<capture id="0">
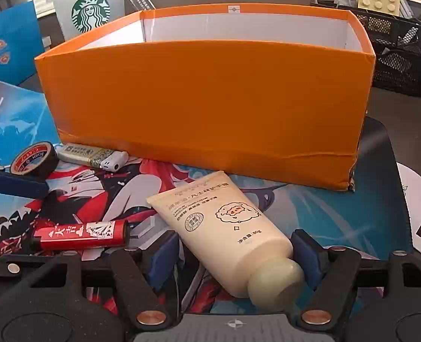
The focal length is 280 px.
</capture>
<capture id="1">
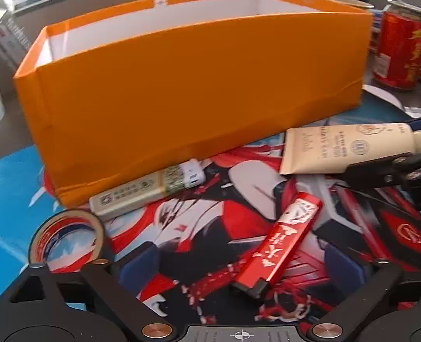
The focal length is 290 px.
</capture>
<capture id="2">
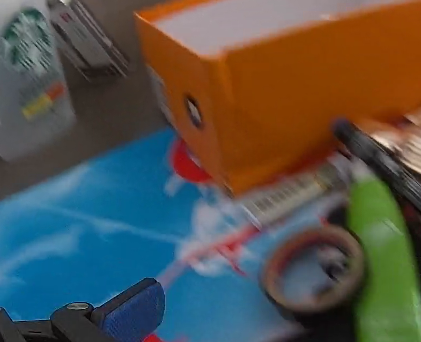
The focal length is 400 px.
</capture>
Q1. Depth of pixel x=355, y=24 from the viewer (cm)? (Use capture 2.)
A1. 24.7 centimetres

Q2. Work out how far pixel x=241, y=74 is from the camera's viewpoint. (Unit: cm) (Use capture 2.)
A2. 23.4 centimetres

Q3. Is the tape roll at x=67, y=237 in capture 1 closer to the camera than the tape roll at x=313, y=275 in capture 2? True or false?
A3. True

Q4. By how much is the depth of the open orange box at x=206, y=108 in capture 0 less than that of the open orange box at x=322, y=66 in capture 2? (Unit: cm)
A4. 6.6 centimetres

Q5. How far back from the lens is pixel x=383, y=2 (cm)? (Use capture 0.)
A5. 32.5 centimetres

